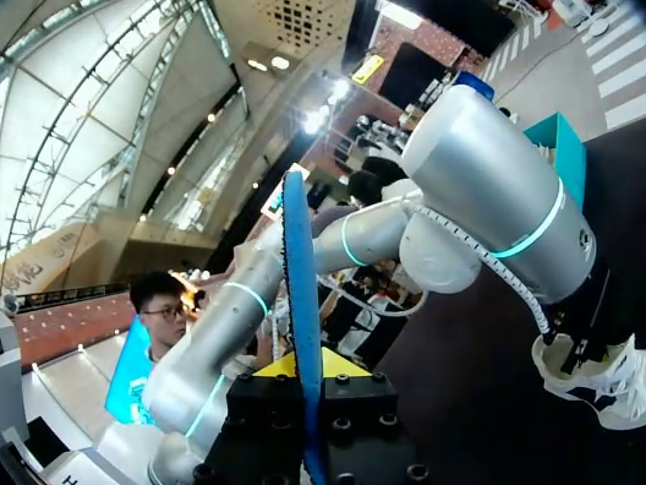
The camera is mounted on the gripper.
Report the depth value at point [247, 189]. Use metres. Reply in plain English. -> Measured from the camera, point [247, 189] is 7.398 m away.
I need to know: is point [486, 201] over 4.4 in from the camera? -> yes
